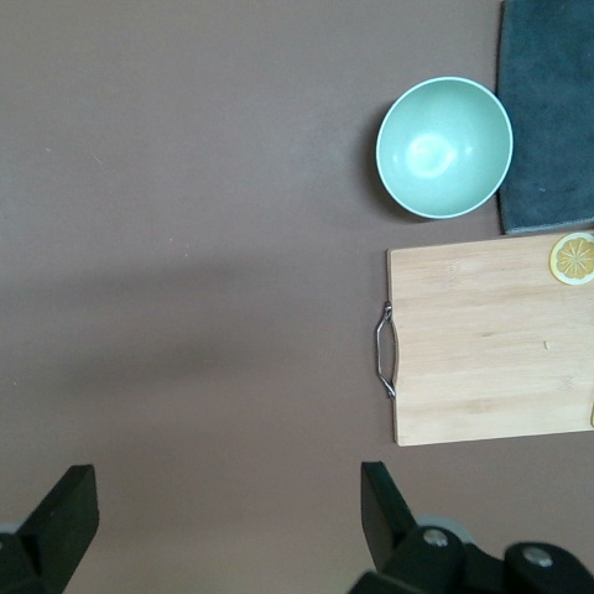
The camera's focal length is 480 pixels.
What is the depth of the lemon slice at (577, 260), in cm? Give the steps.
True span ≈ 5.6 cm
Endpoints: (577, 233), (577, 284)
Span in the image = 284 - 233 = 51 px
Depth = focal length · true span / span in the image = 480 · 5.6 / 51 = 52.7 cm
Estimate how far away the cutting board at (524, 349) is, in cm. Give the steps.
True span ≈ 23.5 cm
Endpoints: (515, 238), (531, 434)
Span in the image = √((531 - 515)² + (434 - 238)²) = 197 px
Depth = focal length · true span / span in the image = 480 · 23.5 / 197 = 57.3 cm
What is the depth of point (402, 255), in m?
0.526
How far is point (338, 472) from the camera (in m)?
0.588
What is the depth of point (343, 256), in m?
0.540
